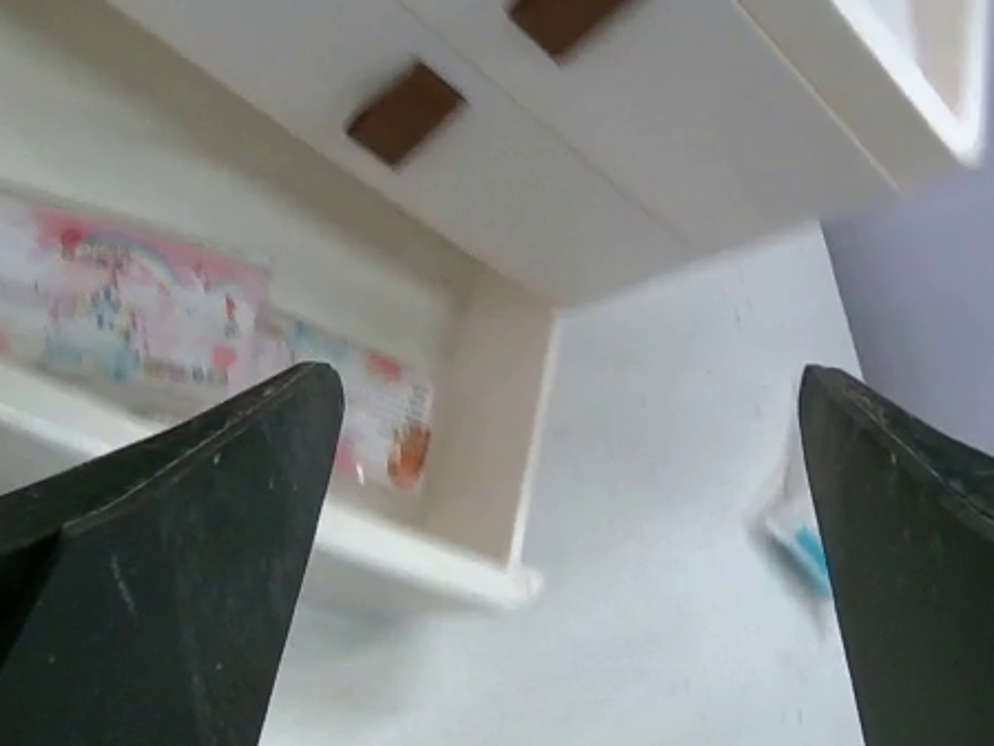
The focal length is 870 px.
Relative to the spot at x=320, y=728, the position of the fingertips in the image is higher.
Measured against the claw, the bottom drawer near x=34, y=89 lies left.
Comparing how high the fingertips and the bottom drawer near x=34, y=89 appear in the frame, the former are lower.
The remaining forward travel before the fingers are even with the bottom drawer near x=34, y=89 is 16.5 centimetres.
